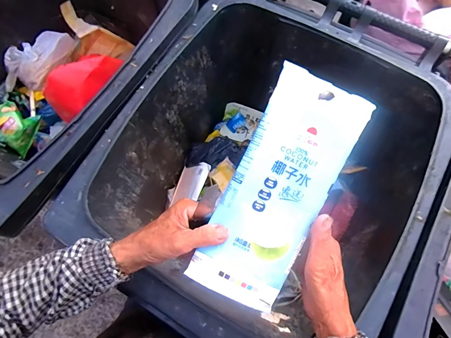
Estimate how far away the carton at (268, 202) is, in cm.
35.9
